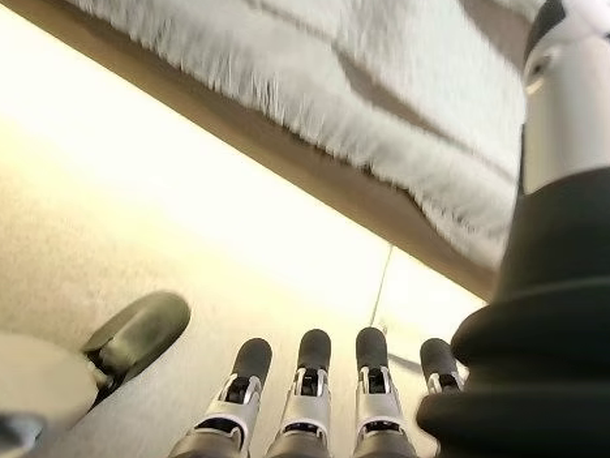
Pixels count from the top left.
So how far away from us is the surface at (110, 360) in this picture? 40.1 cm or so.
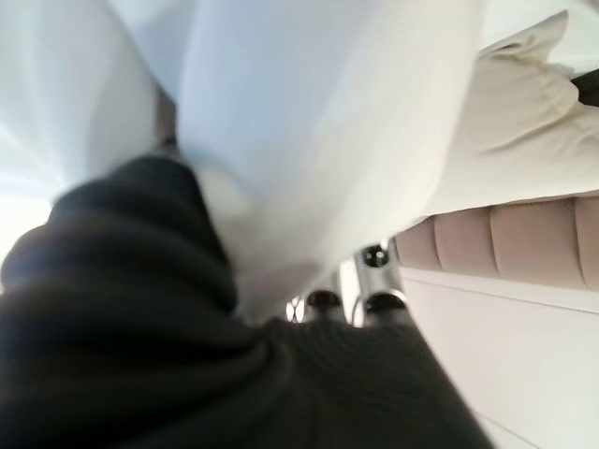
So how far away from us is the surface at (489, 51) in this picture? 39.9 cm or so.
